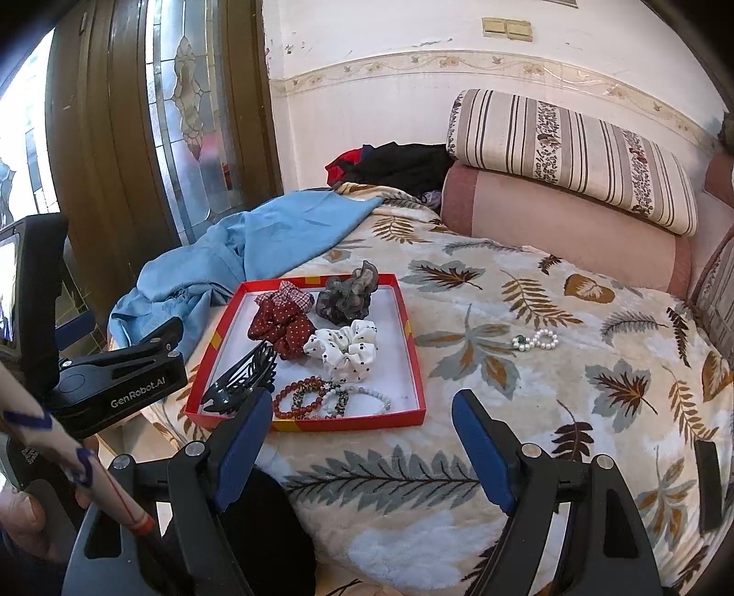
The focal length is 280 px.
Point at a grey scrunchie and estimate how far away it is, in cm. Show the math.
Pixel: (348, 295)
Opposite edges: (332, 323), (368, 261)
Apparent size = sqrt((368 - 332)^2 + (323 - 261)^2) = 72 px
Real size: about 9.7 cm
Depth = focal length * real size / apparent size = 280 * 9.7 / 72 = 37.7 cm
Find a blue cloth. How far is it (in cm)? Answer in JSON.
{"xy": [239, 247], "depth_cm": 56.7}
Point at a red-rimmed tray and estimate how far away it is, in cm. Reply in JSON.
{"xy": [414, 367], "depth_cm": 31.6}
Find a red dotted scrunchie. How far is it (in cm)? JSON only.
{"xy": [281, 327], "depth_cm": 34.7}
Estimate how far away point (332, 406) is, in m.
0.288
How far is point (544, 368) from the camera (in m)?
0.321
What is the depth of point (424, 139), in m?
0.870
